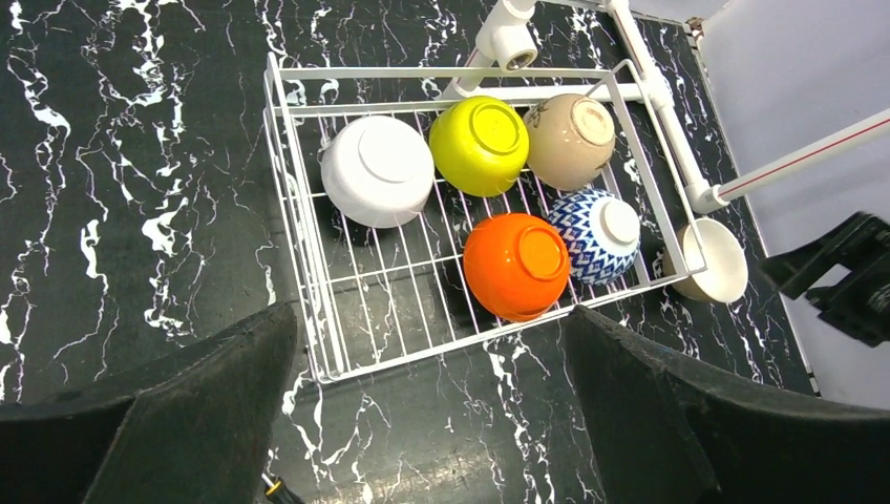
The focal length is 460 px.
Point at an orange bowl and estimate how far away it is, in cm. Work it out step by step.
Location: (517, 265)
Opposite edges: (477, 226), (553, 302)
Span in pixels = √((553 - 477)² + (302 - 226)²) = 107 px
Actual span ≈ 10.7 cm
Distance = focal length × actual span / span in pixels = 460 × 10.7 / 107 = 46.0 cm
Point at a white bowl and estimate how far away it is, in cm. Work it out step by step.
Location: (378, 168)
Opposite edges: (340, 132), (419, 211)
Span in pixels = √((419 - 340)² + (211 - 132)²) = 112 px
Actual span ≈ 10.2 cm
Distance = focal length × actual span / span in pixels = 460 × 10.2 / 112 = 41.9 cm
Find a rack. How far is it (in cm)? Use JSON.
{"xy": [394, 312], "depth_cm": 47.0}
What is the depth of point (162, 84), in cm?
44.8
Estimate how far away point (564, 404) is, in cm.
51.6
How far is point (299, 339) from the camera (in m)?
0.43
